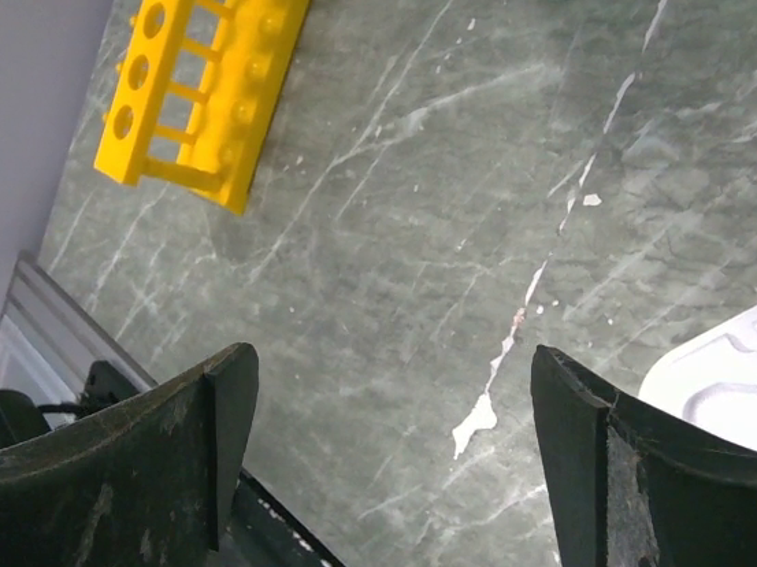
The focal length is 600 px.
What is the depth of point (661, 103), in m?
0.278
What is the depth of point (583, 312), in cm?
29.1
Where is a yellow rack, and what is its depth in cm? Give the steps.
Location: (245, 56)
Edges: (127, 47), (279, 88)
Apparent size = √((279 - 127)² + (88 - 47)²) = 157 px
Physical size ≈ 9.8 cm
Depth = focal length · physical size / apparent size = 600 · 9.8 / 157 = 37.5 cm
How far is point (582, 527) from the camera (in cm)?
10.4
